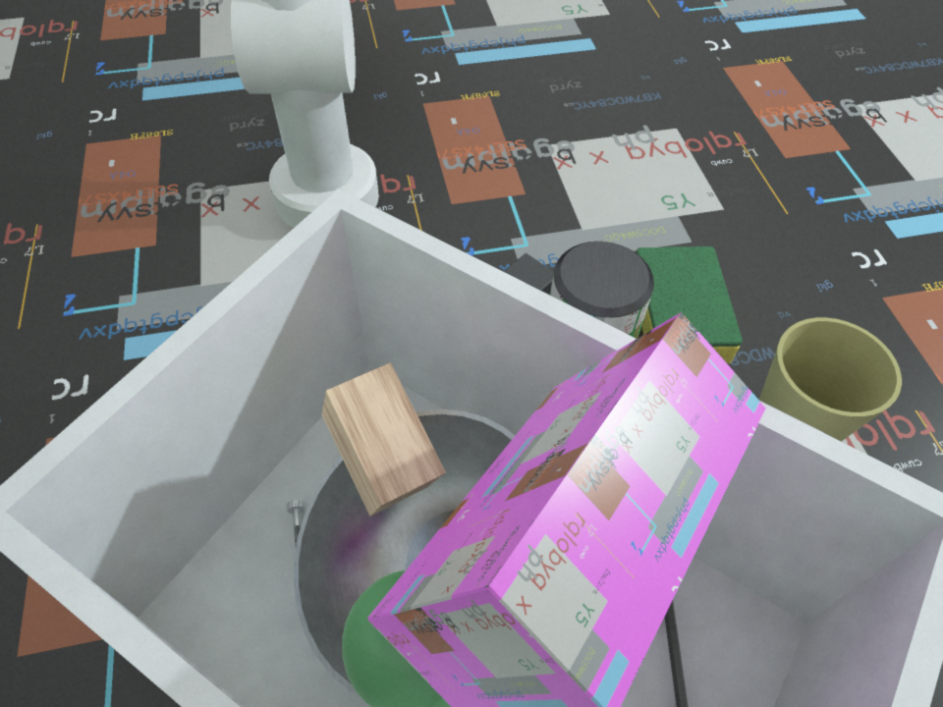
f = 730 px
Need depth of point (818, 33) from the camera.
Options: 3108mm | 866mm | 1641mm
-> 866mm
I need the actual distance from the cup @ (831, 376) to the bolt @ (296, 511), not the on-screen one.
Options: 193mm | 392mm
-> 392mm
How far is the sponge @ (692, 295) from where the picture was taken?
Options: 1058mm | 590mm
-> 590mm
